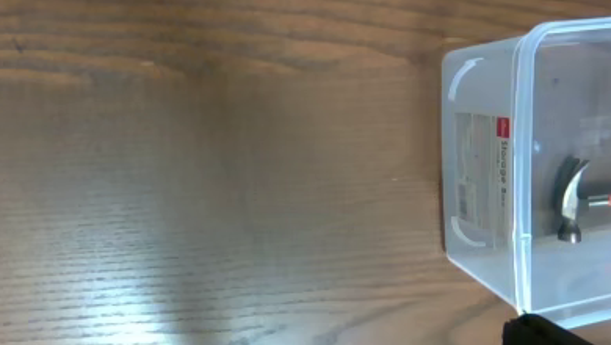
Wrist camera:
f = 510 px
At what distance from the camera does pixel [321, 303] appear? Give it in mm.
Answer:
About 384 mm.
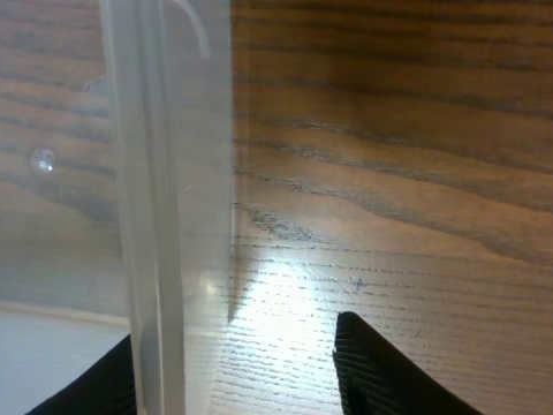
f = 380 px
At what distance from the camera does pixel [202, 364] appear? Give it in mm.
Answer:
About 185 mm.
